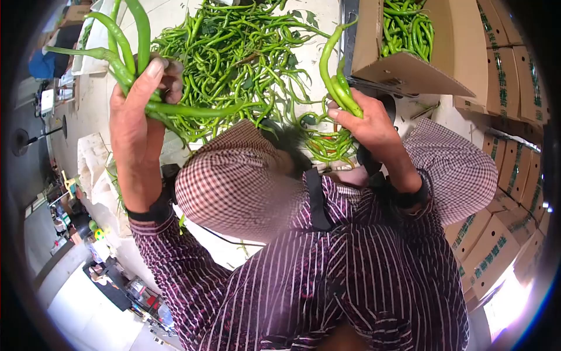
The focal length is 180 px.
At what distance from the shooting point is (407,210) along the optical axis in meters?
0.246

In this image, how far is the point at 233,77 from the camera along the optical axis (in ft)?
1.927

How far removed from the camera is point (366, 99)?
8.79 inches

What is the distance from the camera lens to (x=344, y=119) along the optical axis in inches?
9.61

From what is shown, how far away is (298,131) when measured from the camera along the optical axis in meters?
0.627

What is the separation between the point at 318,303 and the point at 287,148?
1.764 ft

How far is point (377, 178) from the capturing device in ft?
0.928

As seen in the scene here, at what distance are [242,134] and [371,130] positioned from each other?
277 mm

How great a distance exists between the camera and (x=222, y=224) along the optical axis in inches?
8.94

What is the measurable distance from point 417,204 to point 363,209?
4.60 inches

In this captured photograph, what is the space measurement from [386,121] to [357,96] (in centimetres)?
5.7

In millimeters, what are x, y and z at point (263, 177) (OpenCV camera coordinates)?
(-29, 19, 293)

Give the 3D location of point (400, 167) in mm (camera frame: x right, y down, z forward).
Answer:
(165, 2, 212)

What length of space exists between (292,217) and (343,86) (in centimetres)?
25.6

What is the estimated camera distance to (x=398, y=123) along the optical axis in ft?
1.822

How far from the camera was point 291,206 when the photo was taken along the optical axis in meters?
0.362

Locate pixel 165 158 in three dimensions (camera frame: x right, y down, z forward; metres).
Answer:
(-0.449, -0.026, 0.589)
